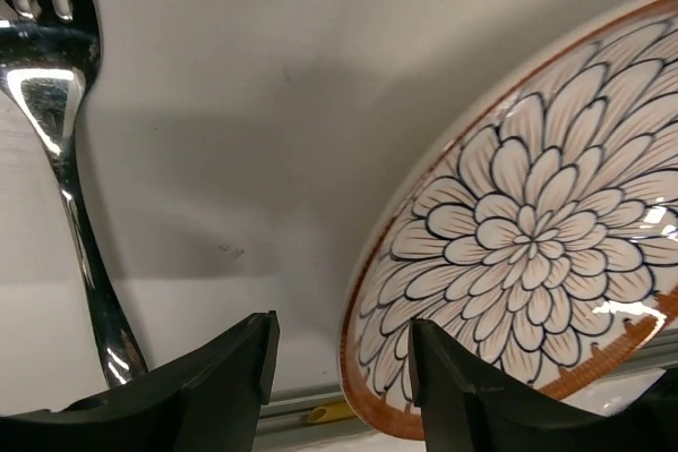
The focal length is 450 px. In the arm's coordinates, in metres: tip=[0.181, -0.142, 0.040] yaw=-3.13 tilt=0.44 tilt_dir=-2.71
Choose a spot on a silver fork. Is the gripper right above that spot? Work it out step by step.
Silver fork: at (46, 40)
Going straight down, the gripper lands at: (339, 325)
Offset right in the picture ≈ -0.056 m
Offset up in the picture ≈ 0.086 m
Picture right, in the arm's axes = (cos(yaw), sin(yaw)) = (cos(-3.13), sin(-3.13)) = (-1.000, -0.012)
Picture up, in the arm's axes = (-sin(yaw), cos(yaw)) = (0.012, -1.000)
Move = offset right · picture right + offset up · picture up = -0.056 · (-1.000, -0.012) + 0.086 · (0.012, -1.000) = (0.057, -0.085) m
Target = tip + move = (0.181, -0.142) + (0.057, -0.085) = (0.238, -0.227) m
Distance to move = √(0.057² + (-0.085)²) = 0.102 m
Lined up (within 0.02 m)? 0.102 ≥ 0.02, so no
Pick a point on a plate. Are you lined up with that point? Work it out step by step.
Plate: at (552, 238)
Going straight down, the gripper lands at: (339, 325)
Offset right in the picture ≈ 0.110 m
Offset up in the picture ≈ -0.007 m (measured in the arm's xy plane; from this camera angle, the point appears above the landing spot)
Picture right, in the arm's axes = (cos(yaw), sin(yaw)) = (cos(-3.13), sin(-3.13)) = (-1.000, -0.012)
Picture up, in the arm's axes = (-sin(yaw), cos(yaw)) = (0.012, -1.000)
Move = offset right · picture right + offset up · picture up = 0.110 · (-1.000, -0.012) + (-0.007) · (0.012, -1.000) = (-0.110, 0.006) m
Target = tip + move = (0.181, -0.142) + (-0.110, 0.006) = (0.071, -0.136) m
Distance to move = √((-0.110)² + 0.006²) = 0.110 m
Lined up (within 0.02 m)? 0.110 ≥ 0.02, so no
